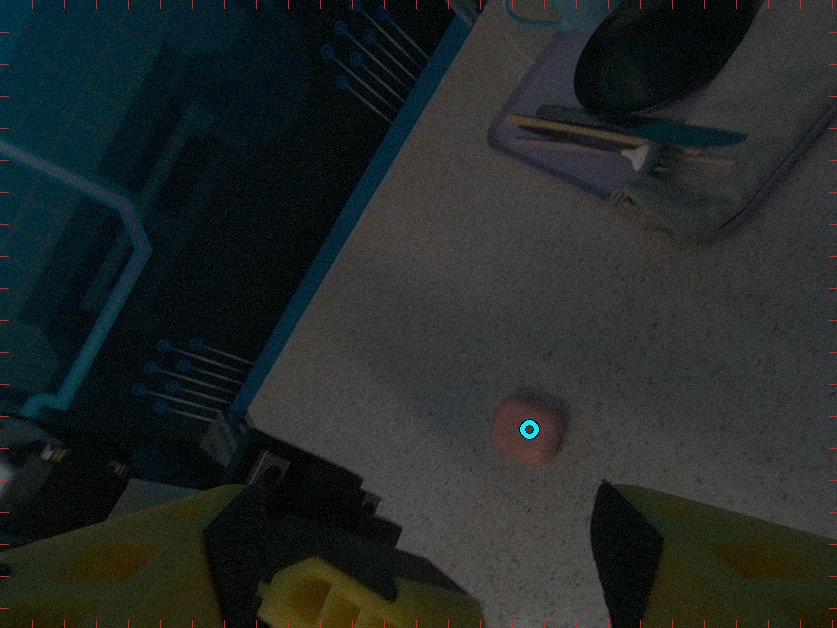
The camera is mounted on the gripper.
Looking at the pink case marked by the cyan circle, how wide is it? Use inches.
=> Maybe 2.1in.
